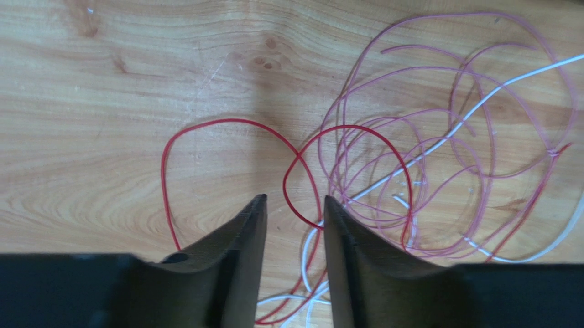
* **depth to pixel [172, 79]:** 156 mm
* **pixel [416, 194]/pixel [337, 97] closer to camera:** Pixel [337, 97]
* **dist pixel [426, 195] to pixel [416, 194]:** 7 mm
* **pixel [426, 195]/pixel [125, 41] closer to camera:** Pixel [125, 41]
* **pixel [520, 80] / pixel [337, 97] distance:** 110 mm
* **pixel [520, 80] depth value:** 174 mm
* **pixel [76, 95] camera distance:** 155 mm
